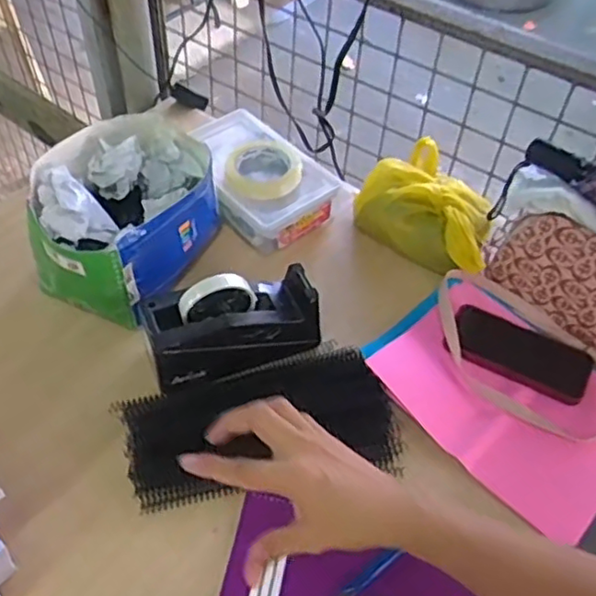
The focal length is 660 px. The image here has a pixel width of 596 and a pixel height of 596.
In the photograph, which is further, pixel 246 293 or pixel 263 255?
pixel 263 255

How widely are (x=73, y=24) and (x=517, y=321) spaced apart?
94.1 cm

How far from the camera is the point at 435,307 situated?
846mm

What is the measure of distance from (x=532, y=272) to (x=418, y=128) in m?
0.265

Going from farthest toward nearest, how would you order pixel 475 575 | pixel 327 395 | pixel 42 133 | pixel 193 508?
pixel 42 133
pixel 327 395
pixel 193 508
pixel 475 575

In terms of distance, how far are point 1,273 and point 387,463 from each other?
1.847ft

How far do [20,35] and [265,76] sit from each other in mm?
682

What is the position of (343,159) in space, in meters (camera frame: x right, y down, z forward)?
(0.072, -0.222, 1.058)

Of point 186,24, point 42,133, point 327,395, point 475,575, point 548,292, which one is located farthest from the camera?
point 42,133

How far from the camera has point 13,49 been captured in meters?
1.469

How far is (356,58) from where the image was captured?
93.3 cm

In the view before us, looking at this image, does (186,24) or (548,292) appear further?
(186,24)

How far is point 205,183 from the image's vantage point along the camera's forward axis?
2.704 ft

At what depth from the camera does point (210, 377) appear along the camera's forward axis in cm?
77.8

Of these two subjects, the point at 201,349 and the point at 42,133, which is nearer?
the point at 201,349

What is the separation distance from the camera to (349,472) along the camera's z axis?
0.456 meters

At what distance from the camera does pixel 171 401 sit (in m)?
0.732

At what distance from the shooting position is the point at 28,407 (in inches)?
29.63

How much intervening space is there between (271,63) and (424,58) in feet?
0.856

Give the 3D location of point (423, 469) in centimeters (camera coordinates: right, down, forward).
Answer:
(13.6, 18.7, 72.5)

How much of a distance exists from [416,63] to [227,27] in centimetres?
34.3

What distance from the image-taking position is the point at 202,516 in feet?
2.214

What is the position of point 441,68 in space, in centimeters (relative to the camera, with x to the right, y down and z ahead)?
(18.6, -29.7, 86.0)
